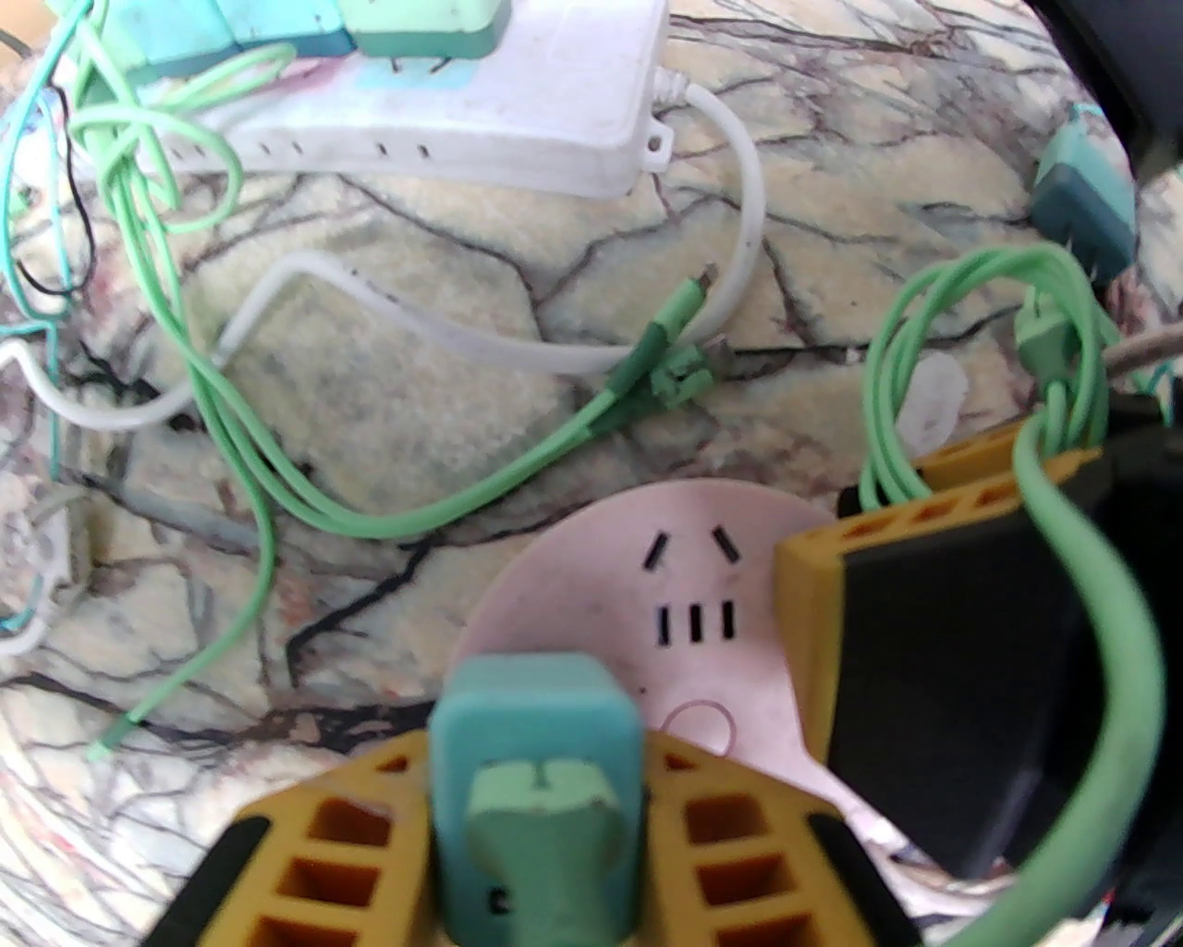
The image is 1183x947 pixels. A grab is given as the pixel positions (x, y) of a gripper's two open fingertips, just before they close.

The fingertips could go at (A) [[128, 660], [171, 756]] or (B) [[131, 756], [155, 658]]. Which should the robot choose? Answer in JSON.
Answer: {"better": "A", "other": "slips"}

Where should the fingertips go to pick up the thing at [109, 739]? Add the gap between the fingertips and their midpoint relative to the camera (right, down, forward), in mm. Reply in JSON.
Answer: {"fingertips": [[145, 655], [188, 732]], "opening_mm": 26, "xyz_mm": [-110, 70, 146]}

